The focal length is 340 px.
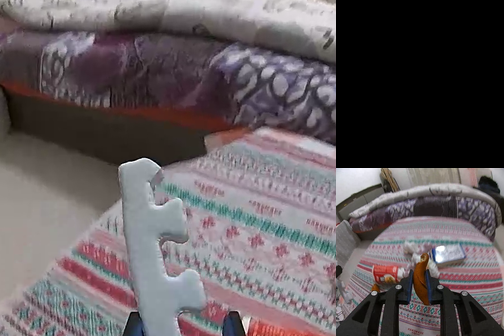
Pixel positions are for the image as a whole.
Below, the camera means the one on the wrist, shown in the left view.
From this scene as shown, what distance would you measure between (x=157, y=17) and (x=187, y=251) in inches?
25.69

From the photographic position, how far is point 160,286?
11.1 cm

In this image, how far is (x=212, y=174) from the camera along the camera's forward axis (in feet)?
1.416

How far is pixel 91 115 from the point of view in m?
0.922

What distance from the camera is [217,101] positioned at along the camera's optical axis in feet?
2.039

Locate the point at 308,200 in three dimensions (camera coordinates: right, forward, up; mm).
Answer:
(166, 381, -34)

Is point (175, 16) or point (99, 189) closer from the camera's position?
point (175, 16)

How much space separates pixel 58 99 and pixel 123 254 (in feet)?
2.290

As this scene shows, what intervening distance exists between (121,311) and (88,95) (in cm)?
66.1

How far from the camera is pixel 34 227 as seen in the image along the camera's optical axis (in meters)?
0.788

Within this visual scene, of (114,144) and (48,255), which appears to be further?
(114,144)

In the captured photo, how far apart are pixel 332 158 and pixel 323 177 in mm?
65

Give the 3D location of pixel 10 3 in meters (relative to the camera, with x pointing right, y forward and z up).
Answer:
(-0.618, 1.157, 0.688)

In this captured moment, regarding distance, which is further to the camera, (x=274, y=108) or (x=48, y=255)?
(x=48, y=255)

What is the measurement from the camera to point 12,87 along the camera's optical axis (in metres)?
1.058

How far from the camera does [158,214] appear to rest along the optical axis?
125 mm

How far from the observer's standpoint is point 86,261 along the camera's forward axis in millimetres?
330
